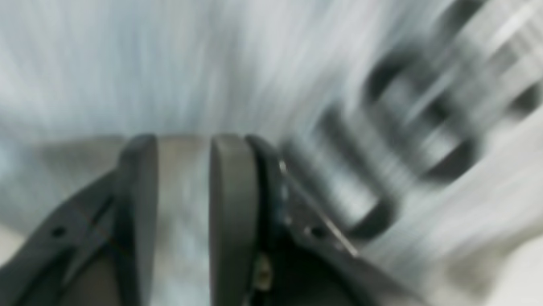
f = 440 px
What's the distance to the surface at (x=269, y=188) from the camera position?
0.093 metres
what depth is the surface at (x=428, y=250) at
0.173 metres
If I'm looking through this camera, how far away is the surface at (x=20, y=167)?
0.130 metres
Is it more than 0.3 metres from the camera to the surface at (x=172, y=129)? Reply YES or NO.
NO
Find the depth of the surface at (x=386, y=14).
0.157 metres
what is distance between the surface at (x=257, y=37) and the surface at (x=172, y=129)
0.039 metres
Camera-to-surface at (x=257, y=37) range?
0.142 metres
